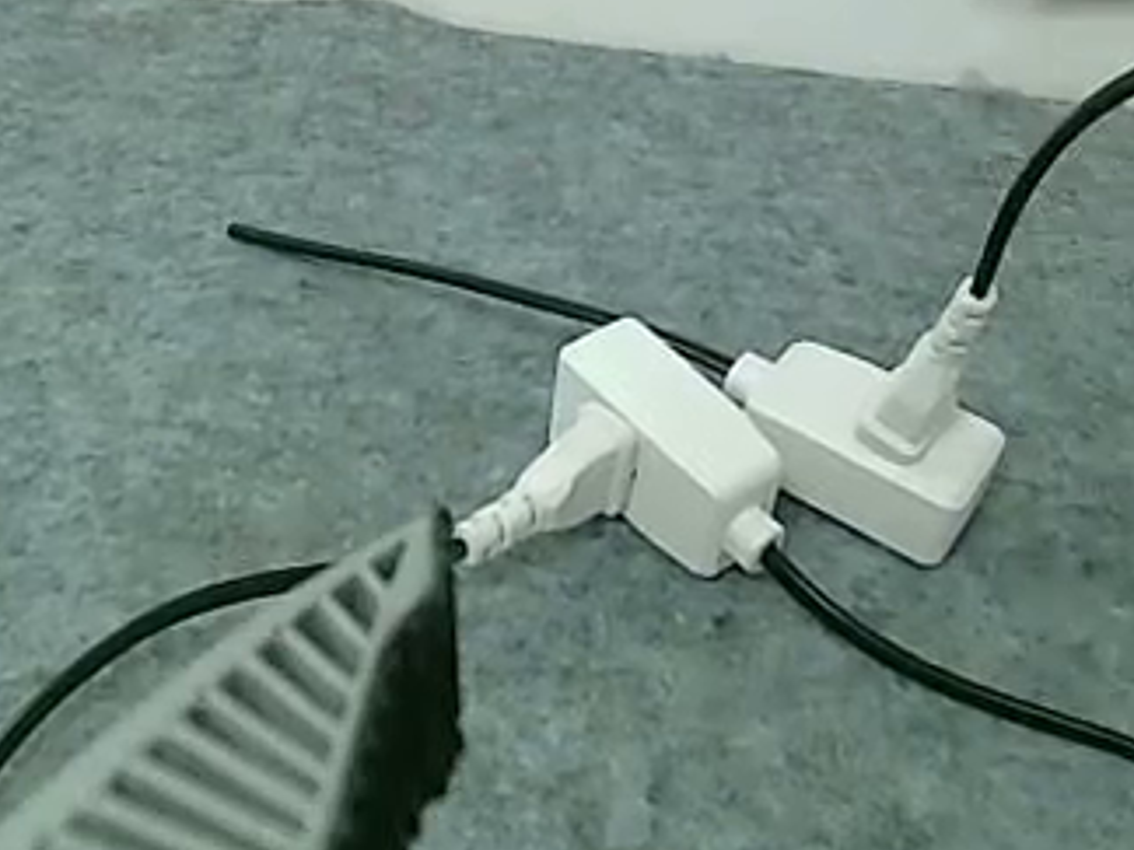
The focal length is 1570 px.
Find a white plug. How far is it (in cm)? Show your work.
Pixel: (887, 449)
Opposite edges: (865, 361), (931, 564)
Span in the image = sqrt((931 - 865)^2 + (564 - 361)^2) = 213 px
True span ≈ 4.2 cm
Distance = focal length * true span / span in the image = 1570 * 4.2 / 213 = 31.0 cm
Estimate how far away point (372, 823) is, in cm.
9.6
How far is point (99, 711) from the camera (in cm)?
26.9
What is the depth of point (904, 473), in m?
0.306
